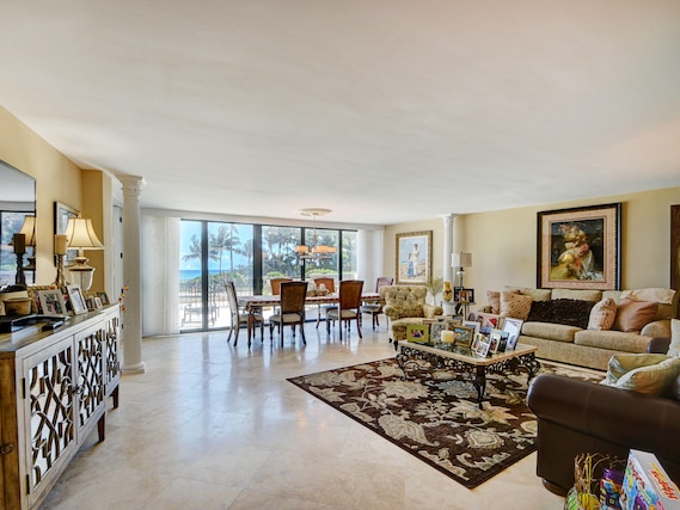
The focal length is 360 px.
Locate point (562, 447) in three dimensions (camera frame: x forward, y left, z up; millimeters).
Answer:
(1986, -1200, -1040)

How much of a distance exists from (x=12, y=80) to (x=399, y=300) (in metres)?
5.62

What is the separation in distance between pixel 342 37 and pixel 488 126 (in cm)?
147

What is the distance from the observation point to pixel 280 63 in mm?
1783

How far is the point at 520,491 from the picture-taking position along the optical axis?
207cm

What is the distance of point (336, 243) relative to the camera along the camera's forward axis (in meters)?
8.91

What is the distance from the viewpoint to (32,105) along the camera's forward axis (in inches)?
88.0

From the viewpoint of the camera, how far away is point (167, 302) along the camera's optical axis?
21.4 ft

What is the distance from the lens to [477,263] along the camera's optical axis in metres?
7.09

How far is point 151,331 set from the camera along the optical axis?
6.43 metres

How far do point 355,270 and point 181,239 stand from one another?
13.8ft

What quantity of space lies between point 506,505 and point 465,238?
5.85 metres

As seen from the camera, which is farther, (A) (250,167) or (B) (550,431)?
(A) (250,167)

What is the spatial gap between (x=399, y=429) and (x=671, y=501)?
6.13 ft

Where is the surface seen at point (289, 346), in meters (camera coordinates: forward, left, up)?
(5.60, 0.78, -1.42)

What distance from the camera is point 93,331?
2463mm

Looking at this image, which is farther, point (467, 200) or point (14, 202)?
point (467, 200)

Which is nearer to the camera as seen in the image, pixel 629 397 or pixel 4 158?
pixel 629 397

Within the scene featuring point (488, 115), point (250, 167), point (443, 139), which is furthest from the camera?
point (250, 167)

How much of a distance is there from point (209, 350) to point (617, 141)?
5.34 metres

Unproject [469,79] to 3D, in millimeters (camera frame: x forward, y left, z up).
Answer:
(1955, -689, 941)

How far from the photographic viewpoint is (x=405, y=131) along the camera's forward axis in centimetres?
273

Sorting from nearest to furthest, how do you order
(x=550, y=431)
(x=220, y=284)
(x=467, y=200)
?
(x=550, y=431)
(x=467, y=200)
(x=220, y=284)
